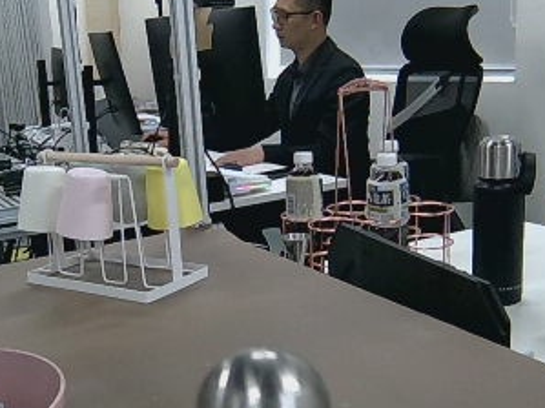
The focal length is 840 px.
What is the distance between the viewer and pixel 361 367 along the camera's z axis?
0.823 metres

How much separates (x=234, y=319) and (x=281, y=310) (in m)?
0.062

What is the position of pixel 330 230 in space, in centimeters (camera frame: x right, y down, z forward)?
(9.2, 4.3, 135.7)

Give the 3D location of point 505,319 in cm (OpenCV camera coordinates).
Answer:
(23.9, 12.0, 88.8)

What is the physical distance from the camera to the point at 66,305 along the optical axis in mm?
1059

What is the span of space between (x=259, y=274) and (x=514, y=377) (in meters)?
0.440

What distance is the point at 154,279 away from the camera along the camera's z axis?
113.7 centimetres

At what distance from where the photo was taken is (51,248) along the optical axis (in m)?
1.200

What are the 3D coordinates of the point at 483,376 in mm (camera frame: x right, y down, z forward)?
(194, 159, 787)

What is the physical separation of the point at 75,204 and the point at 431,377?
52.3cm

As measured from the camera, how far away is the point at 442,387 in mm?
769

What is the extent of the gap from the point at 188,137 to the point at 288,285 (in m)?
0.377

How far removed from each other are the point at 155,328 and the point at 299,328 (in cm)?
16.6

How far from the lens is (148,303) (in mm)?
1047

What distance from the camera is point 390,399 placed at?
0.748 metres

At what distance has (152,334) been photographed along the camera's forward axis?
3.074 ft

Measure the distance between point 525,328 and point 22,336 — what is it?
0.677 metres

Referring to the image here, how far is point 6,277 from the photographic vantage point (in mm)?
1209
